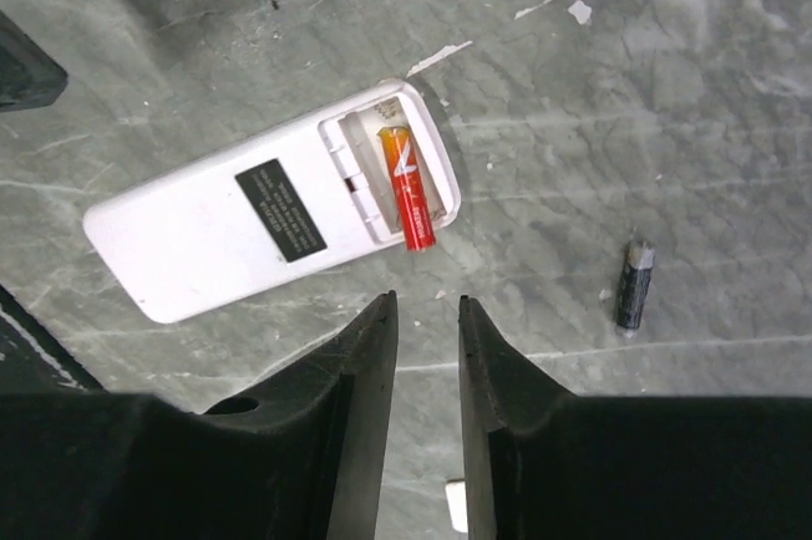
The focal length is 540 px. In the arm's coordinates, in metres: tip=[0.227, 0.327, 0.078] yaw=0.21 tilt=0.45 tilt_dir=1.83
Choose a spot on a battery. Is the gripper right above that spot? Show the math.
Battery: at (405, 178)
Spot straight below the gripper: (433, 246)
Offset right in the picture ≈ -0.010 m
Offset up in the picture ≈ 0.022 m
Picture right, in the arm's axes = (cos(yaw), sin(yaw)) = (cos(0.21), sin(0.21)) = (0.978, 0.208)
Picture up, in the arm's axes = (-sin(yaw), cos(yaw)) = (-0.208, 0.978)
Move = offset right * picture right + offset up * picture up = -0.010 * (0.978, 0.208) + 0.022 * (-0.208, 0.978) = (-0.014, 0.019) m
Target = tip + move = (0.227, 0.327) + (-0.014, 0.019) = (0.213, 0.346) m
Length of the move = sqrt((-0.014)^2 + 0.019^2) = 0.024 m
Lined up (within 0.02 m)? 0.024 >= 0.02, so no
